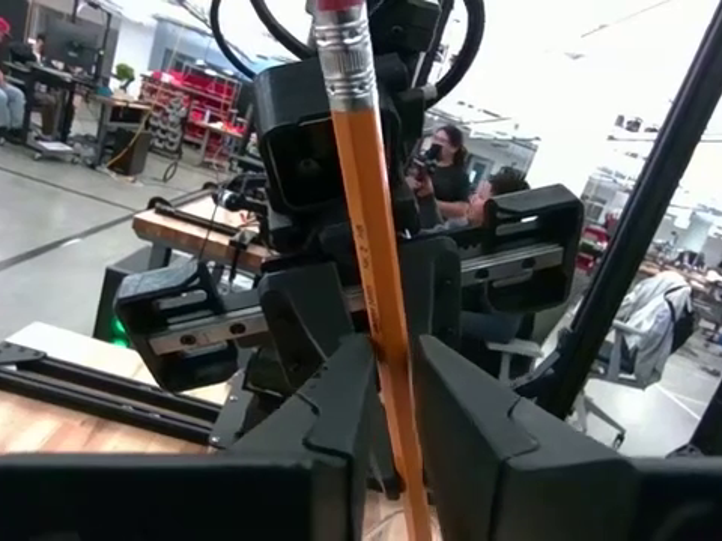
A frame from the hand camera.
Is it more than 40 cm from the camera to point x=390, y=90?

no

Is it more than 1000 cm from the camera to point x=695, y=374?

no

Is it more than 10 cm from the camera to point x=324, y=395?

no

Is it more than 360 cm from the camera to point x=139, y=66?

yes

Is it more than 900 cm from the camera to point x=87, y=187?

no

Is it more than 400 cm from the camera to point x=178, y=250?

no

